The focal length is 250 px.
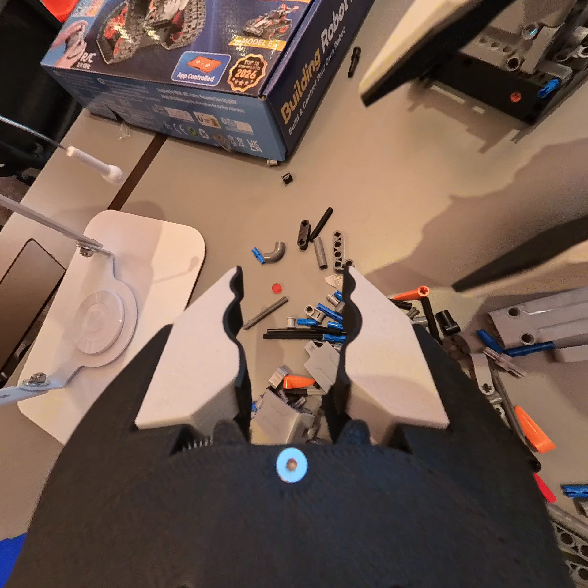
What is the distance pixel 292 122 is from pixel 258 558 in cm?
24.6

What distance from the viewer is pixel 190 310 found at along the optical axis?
98 millimetres

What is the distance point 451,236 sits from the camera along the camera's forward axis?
174 millimetres

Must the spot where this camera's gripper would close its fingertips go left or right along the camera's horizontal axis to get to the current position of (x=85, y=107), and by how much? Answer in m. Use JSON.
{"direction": "left", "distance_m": 0.271}

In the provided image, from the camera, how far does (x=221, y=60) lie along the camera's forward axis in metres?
0.189

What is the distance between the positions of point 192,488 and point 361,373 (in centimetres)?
4.9

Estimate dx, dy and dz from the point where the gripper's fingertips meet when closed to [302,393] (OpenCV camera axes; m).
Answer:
(0.006, 0.086, 0.024)

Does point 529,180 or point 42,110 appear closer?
point 529,180

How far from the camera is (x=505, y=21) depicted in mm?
146

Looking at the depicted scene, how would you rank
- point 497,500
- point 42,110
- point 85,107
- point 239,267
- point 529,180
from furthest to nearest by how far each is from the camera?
1. point 42,110
2. point 85,107
3. point 529,180
4. point 239,267
5. point 497,500

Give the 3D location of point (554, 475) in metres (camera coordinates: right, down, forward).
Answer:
(0.141, 0.098, 0.134)

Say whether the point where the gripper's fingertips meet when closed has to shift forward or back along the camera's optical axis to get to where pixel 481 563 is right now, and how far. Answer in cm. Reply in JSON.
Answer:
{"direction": "back", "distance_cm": 11.4}

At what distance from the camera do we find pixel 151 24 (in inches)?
8.93

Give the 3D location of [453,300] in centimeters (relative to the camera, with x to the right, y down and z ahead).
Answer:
(10.7, 0.5, 16.6)

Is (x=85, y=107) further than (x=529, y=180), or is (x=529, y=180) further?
(x=85, y=107)

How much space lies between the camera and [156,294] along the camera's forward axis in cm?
23.3

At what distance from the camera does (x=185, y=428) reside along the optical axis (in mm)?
60

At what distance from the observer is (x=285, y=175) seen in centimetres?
21.6

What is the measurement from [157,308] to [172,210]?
0.335 ft

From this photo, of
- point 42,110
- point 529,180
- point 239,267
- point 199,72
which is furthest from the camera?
point 42,110

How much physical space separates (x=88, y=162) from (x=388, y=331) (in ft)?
0.548

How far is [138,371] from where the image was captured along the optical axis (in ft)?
0.240

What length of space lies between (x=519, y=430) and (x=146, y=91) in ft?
1.250

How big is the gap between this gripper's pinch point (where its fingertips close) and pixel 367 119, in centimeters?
16.0

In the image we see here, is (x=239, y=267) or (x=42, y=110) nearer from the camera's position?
(x=239, y=267)

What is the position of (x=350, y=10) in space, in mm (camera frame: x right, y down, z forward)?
(48, -240, 209)

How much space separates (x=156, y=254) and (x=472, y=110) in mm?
295
